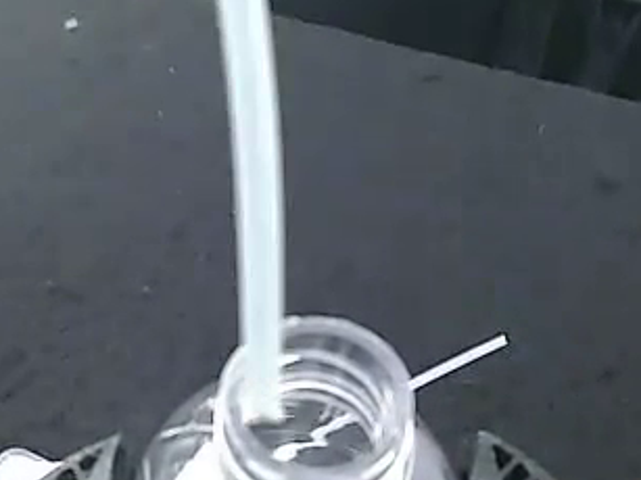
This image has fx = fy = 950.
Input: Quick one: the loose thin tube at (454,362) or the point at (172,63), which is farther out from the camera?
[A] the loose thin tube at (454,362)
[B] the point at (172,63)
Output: B
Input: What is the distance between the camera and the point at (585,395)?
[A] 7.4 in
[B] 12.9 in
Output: B
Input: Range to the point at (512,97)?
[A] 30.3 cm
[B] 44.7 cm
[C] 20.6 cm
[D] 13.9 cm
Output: B
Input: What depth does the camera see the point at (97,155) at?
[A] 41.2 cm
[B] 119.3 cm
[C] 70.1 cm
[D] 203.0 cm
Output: A
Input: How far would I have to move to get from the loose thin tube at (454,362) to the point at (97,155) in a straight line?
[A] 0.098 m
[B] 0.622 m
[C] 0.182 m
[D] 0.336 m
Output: C
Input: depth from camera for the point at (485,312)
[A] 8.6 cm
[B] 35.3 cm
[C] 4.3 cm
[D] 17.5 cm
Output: B
